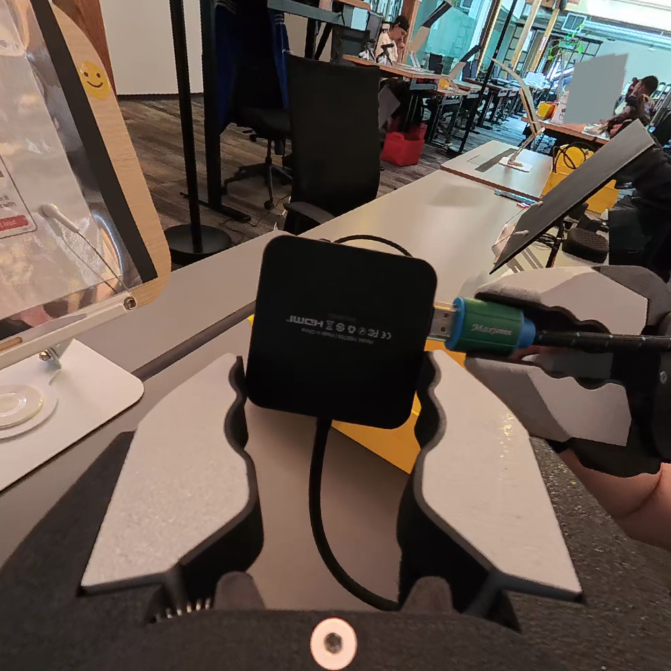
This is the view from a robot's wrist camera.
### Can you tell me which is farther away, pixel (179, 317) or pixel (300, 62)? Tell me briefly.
Pixel (300, 62) is farther.

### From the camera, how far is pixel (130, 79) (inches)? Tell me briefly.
Its depth is about 182.3 in.

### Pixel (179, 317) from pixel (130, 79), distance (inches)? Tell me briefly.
About 209.7 in apart.

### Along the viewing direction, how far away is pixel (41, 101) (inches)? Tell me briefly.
Somewhere near 12.2 in.

